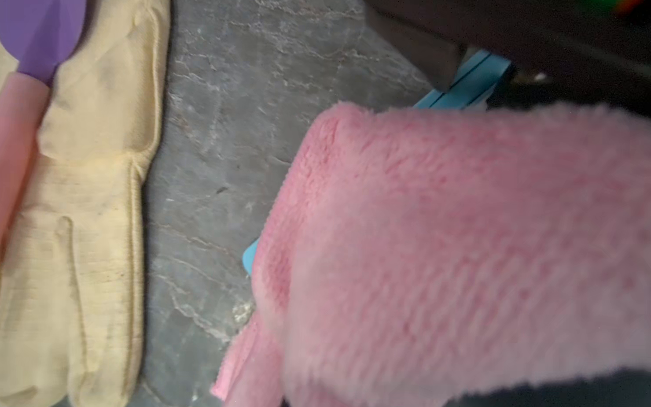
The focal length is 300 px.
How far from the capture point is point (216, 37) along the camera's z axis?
148mm

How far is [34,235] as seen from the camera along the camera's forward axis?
0.493 ft

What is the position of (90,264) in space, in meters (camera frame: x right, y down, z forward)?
(-0.115, 0.028, 0.142)

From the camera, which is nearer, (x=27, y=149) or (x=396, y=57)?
(x=396, y=57)

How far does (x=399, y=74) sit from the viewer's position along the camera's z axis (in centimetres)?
13.0

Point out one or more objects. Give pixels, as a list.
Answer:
- soft pink cloth (492, 231)

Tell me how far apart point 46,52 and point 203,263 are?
0.149 metres

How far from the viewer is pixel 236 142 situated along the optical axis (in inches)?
5.60

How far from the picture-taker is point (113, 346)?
0.449 ft

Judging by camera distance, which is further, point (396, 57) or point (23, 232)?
point (23, 232)

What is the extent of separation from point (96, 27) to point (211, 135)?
96 millimetres

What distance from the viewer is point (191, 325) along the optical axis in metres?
0.141

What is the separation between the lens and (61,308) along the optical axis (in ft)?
0.470

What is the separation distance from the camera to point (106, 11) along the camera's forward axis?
160 mm

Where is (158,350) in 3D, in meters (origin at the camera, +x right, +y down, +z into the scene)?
(-0.081, 0.066, 0.143)

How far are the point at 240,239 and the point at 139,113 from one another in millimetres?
77

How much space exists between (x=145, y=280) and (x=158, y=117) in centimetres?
7.6
